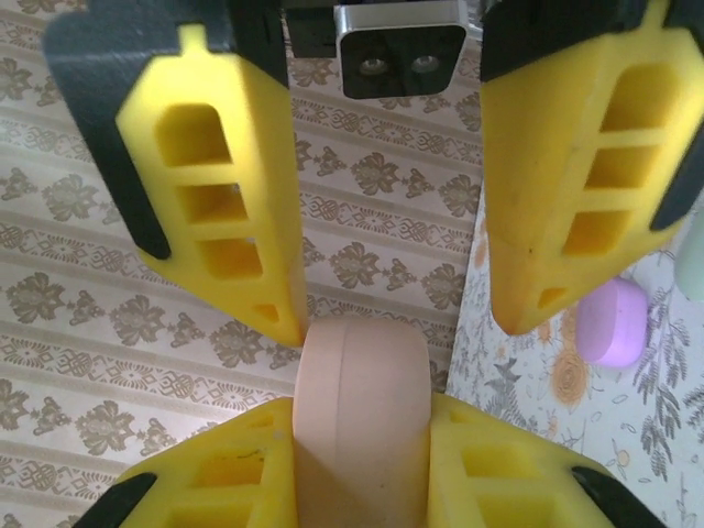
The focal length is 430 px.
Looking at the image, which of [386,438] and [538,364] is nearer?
[386,438]

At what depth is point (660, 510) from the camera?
0.740ft

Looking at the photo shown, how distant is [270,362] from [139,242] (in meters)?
0.54

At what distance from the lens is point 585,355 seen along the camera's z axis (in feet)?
0.90

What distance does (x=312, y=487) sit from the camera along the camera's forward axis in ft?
0.24

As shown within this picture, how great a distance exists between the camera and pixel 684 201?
0.07m

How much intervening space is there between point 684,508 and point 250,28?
0.28 m

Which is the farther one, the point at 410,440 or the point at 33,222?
the point at 33,222

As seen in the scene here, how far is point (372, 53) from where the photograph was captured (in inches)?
5.61

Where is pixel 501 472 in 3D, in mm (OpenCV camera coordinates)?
(24, 34, 70)

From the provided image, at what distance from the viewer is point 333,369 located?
77 millimetres

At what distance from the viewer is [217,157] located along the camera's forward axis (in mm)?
68

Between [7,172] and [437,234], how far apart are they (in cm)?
60.9

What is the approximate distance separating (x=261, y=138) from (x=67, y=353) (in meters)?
0.63

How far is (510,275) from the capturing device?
0.09 metres

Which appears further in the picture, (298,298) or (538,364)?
(538,364)

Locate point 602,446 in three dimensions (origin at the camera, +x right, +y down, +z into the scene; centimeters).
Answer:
(16.0, 11.8, 27.6)
